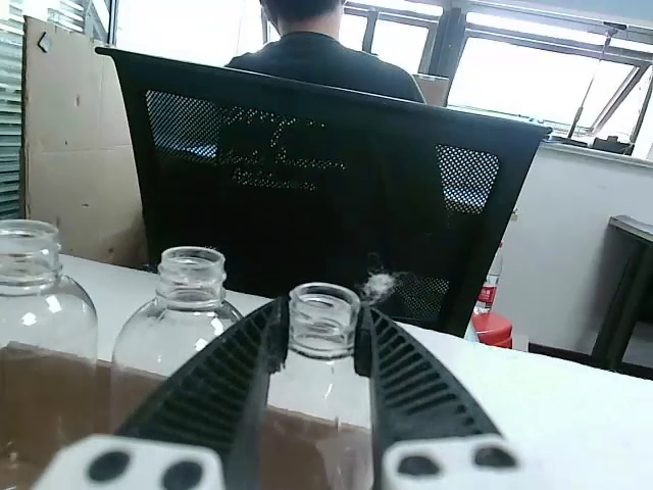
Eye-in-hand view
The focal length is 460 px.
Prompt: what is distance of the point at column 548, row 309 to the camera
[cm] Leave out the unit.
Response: 222.4

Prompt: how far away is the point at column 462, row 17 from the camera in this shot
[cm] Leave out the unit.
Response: 221.3

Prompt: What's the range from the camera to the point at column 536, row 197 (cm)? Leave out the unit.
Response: 208.8

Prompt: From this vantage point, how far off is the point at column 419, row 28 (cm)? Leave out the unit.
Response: 234.3

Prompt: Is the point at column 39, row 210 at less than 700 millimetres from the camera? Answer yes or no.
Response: no

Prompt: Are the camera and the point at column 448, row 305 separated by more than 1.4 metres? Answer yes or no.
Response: no

